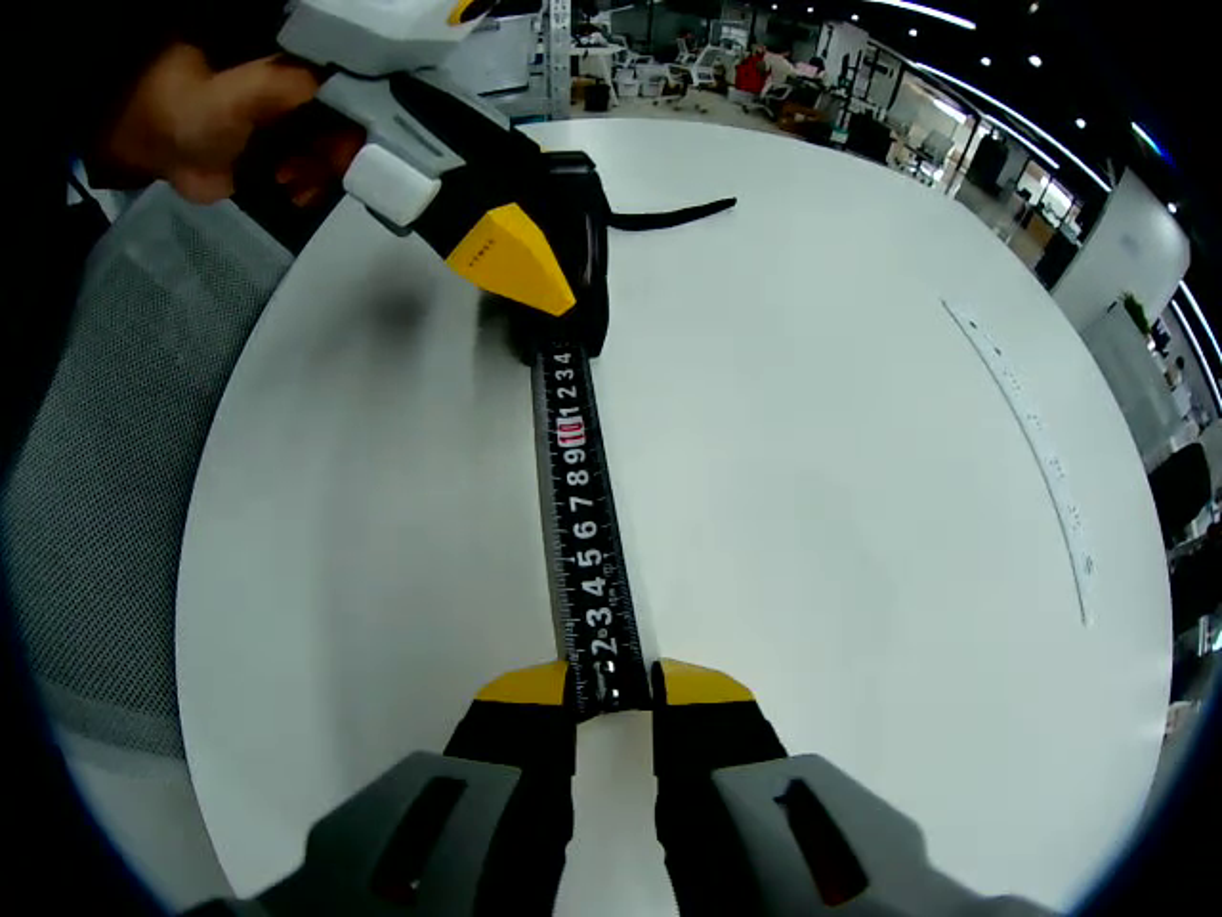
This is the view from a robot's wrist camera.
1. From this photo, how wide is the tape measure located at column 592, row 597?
A grasp on the tape measure located at column 592, row 597 requires a jaw opening of about 2.3 cm.
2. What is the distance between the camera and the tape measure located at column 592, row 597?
The tape measure located at column 592, row 597 lies at roughly 11.7 cm from the camera.
